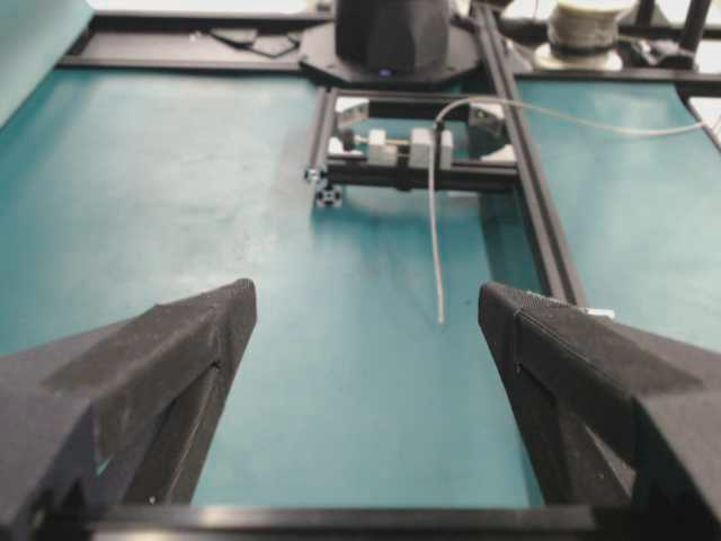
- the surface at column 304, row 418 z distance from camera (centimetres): 41.4
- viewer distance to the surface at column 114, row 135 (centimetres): 68.7
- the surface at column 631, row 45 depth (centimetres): 88.4
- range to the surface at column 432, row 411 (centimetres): 41.9
